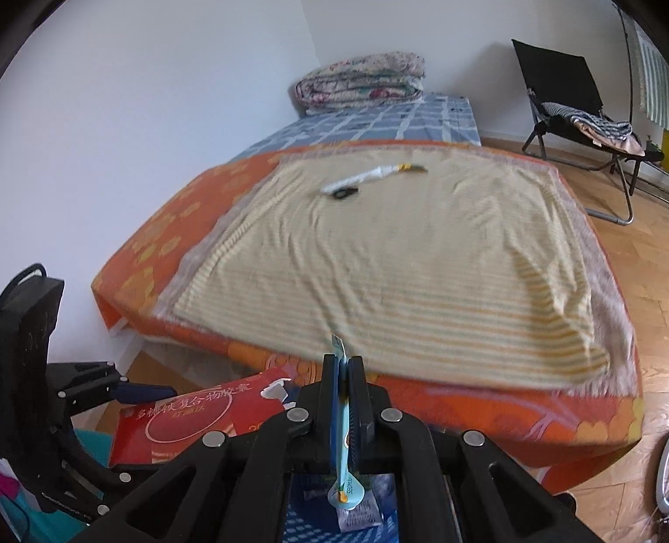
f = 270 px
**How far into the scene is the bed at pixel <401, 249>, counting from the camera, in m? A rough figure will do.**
Approx. 0.31 m.

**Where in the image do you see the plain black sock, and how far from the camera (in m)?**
No plain black sock in this image.

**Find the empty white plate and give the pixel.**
Not in this picture.

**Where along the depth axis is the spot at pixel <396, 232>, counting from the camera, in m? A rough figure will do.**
Approx. 0.34 m.

